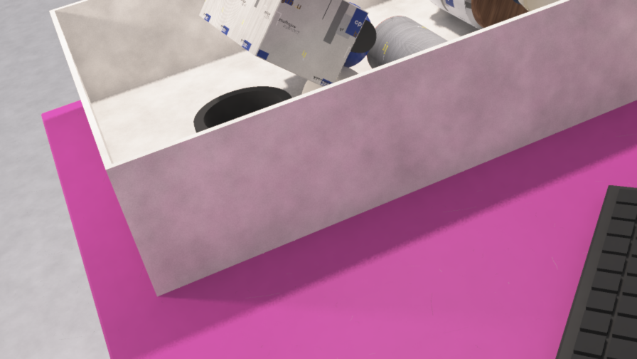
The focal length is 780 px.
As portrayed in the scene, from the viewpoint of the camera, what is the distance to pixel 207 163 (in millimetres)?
570

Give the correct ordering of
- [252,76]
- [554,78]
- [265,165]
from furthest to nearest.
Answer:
[252,76]
[554,78]
[265,165]

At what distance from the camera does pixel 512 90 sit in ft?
2.129

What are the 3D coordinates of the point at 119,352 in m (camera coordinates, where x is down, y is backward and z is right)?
(0.125, -0.563, -0.144)

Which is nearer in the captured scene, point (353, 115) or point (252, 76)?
point (353, 115)

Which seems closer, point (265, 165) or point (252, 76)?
point (265, 165)

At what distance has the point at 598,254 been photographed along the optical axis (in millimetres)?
533

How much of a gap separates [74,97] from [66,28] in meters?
2.018

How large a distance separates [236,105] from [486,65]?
0.258 m

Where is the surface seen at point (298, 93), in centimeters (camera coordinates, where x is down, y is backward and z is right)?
(-9.3, -84.3, -2.2)

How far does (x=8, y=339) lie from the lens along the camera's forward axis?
1.755 metres

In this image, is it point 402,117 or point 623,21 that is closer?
point 402,117

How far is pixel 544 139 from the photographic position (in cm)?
68.6

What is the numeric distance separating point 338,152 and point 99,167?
305 millimetres

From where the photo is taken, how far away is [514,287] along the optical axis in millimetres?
542

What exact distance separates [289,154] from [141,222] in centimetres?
12.1

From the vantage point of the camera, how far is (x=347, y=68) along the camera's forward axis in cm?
73.1

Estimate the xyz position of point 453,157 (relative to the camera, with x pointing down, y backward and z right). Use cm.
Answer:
(-1.9, -65.8, 11.4)

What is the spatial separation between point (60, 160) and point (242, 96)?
21.8 cm

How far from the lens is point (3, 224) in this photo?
2168mm

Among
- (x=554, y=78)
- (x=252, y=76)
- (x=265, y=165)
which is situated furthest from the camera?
(x=252, y=76)

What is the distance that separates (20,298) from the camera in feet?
6.148

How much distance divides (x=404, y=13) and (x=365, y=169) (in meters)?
0.402
